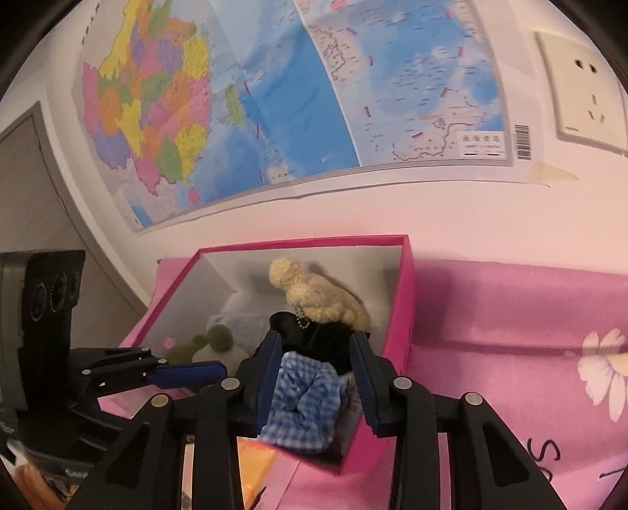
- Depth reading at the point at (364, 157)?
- 7.4 inches
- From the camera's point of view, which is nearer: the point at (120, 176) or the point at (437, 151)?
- the point at (437, 151)
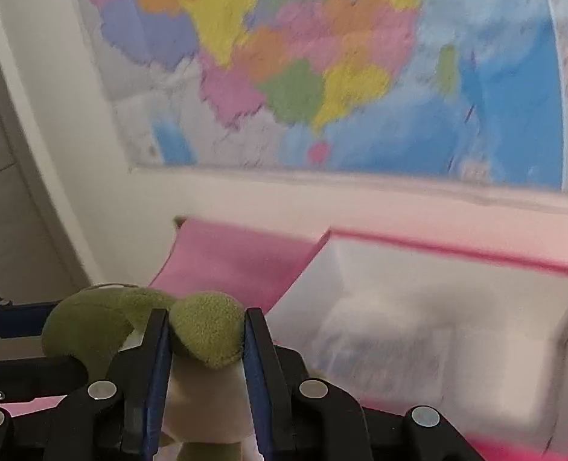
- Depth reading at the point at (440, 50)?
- 11.0 inches
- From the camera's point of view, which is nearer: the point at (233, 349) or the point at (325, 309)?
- the point at (233, 349)
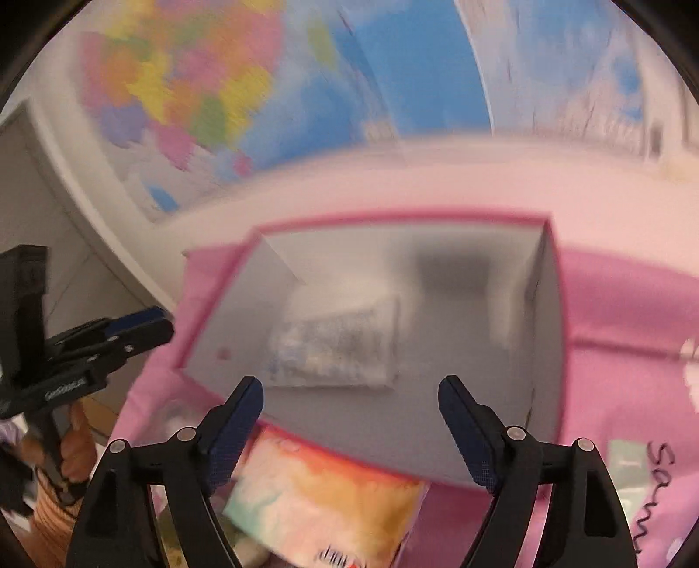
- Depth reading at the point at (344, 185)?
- 9.9 inches
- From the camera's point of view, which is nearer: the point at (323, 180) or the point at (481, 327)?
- the point at (481, 327)
